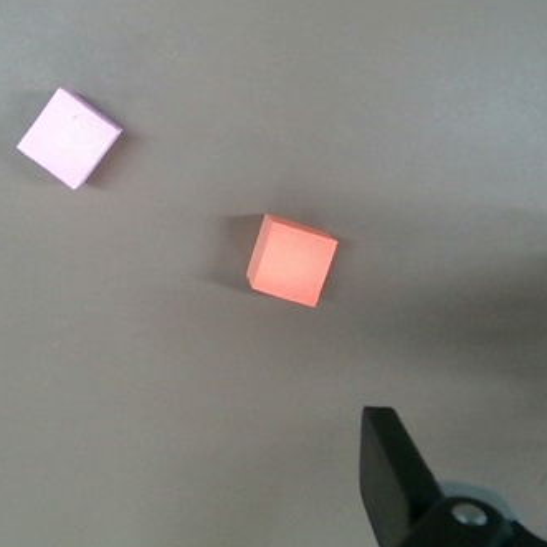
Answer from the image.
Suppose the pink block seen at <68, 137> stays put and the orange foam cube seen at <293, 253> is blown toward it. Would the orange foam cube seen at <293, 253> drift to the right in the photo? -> no
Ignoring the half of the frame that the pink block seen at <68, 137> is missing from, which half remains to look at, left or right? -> left
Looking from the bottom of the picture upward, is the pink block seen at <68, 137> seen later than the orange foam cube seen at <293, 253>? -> yes
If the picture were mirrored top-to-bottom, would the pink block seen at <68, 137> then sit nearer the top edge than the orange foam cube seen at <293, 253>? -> no
